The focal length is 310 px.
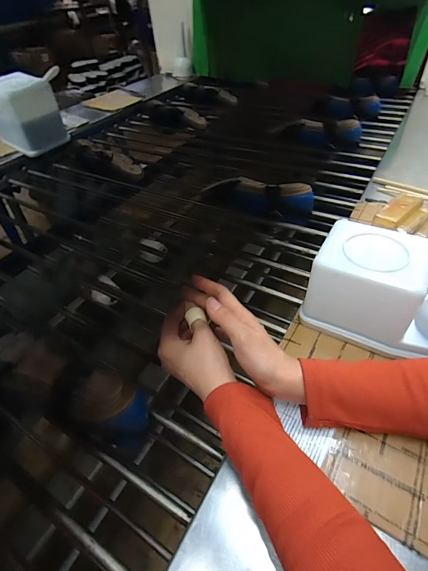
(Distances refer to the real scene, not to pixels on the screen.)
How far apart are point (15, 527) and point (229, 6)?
1879 mm

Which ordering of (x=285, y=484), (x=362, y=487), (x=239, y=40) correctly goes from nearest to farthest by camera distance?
1. (x=285, y=484)
2. (x=362, y=487)
3. (x=239, y=40)

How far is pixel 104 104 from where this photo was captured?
1.232m

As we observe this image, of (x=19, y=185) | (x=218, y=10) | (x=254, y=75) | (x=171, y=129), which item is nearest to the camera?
(x=19, y=185)

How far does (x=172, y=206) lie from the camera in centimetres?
93.6

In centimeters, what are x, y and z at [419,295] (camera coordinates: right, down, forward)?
(19.5, 0.9, 29.9)

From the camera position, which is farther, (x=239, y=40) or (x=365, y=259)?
(x=239, y=40)

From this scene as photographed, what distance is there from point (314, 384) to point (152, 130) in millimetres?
1118

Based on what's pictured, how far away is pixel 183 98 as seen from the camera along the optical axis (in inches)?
54.76

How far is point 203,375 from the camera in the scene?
30.6 cm

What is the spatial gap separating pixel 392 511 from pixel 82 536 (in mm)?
282

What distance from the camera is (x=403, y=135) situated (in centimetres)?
116.3

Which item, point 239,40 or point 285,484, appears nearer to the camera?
point 285,484

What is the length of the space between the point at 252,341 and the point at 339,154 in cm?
78.6

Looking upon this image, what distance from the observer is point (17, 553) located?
704mm

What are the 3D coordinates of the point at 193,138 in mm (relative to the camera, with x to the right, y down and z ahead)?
(-70, -501, 1062)

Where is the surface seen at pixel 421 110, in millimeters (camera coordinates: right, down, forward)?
(728, -613, 1103)

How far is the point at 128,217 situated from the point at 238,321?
889 millimetres

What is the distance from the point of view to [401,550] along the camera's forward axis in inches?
9.74

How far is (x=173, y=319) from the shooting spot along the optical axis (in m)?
0.363

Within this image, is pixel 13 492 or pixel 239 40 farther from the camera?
pixel 239 40

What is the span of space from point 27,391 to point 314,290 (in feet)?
1.136

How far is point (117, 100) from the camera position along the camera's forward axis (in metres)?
1.266
